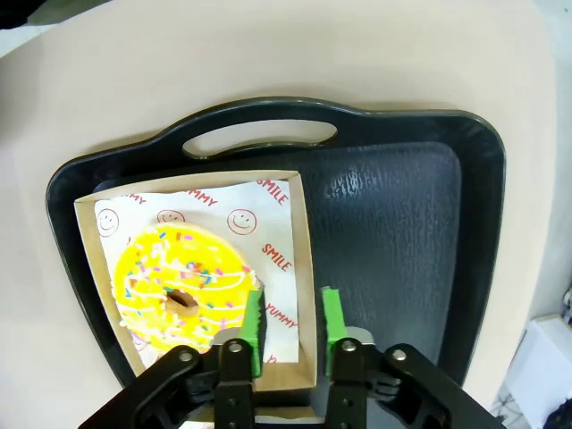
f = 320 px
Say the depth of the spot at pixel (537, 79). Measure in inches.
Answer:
6.6 inches or so.
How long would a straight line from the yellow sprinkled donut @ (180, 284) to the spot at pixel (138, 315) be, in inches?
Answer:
It's about 1.6 inches.
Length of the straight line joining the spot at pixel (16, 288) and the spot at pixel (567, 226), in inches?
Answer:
74.7 inches or so.
